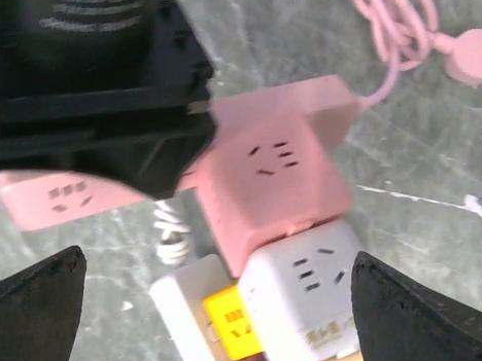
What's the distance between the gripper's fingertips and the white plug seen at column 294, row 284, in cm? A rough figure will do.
That's about 6 centimeters.
